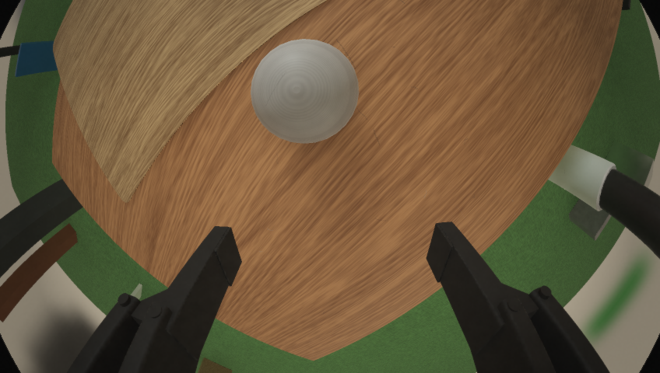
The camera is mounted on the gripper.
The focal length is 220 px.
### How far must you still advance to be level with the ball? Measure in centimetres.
4.0

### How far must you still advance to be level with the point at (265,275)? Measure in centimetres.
10.3

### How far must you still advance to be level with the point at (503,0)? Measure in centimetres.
10.9

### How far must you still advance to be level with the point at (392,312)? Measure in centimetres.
10.0

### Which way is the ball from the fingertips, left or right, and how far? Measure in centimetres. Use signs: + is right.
-1.4

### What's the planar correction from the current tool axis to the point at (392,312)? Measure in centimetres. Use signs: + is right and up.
+8.4, -20.8

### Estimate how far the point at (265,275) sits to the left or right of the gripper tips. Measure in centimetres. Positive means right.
-7.5

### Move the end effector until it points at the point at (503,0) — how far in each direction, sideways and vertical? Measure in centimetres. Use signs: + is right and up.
+16.5, +17.4

